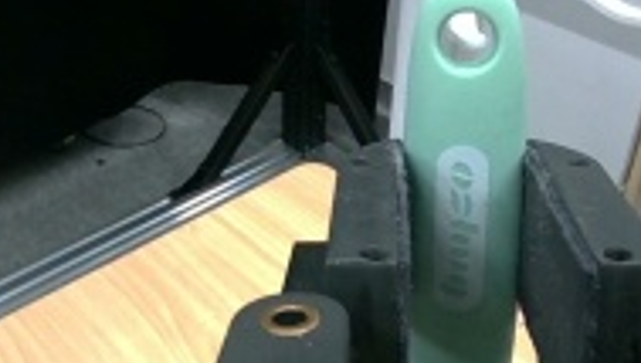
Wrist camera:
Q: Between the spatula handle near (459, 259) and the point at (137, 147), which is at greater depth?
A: The point at (137, 147).
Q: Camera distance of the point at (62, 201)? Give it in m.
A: About 1.73 meters.
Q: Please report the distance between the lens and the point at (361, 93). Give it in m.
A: About 1.78 meters.
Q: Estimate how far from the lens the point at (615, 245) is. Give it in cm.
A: About 7 centimeters.
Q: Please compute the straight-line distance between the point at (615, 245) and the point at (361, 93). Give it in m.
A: About 1.73 meters.
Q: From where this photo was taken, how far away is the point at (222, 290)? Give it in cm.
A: About 64 centimeters.
